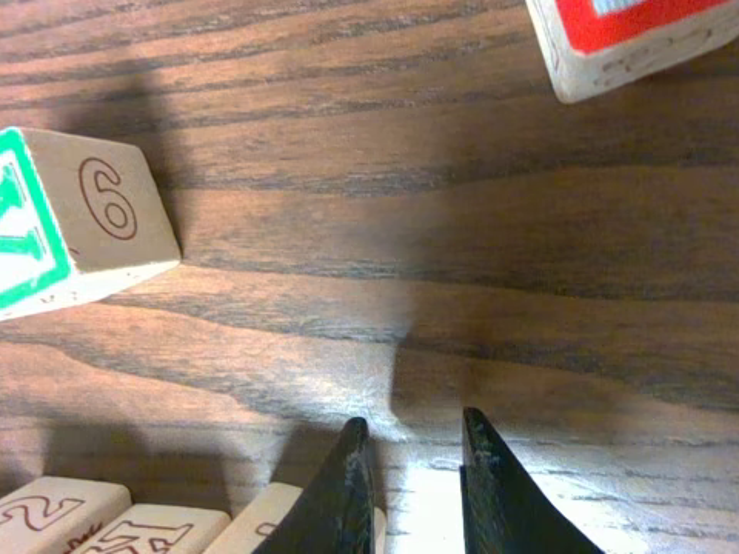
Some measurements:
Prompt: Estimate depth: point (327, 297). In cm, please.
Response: 11.1 centimetres.

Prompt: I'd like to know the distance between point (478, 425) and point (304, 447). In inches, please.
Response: 1.9 inches.

